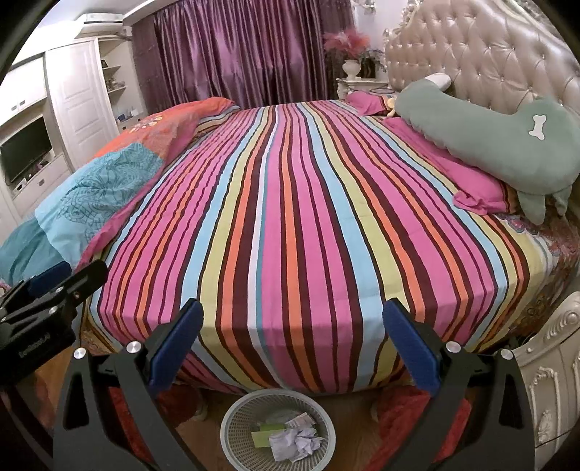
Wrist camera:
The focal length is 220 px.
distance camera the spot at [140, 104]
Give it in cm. I'd say 219.5 centimetres.
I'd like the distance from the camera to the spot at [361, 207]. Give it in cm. That's 42.7 centimetres.
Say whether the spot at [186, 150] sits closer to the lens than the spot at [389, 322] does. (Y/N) N
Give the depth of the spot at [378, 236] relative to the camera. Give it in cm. Close to 36.3 centimetres.
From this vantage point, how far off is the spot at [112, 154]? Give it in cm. Its depth is about 55.9 centimetres.
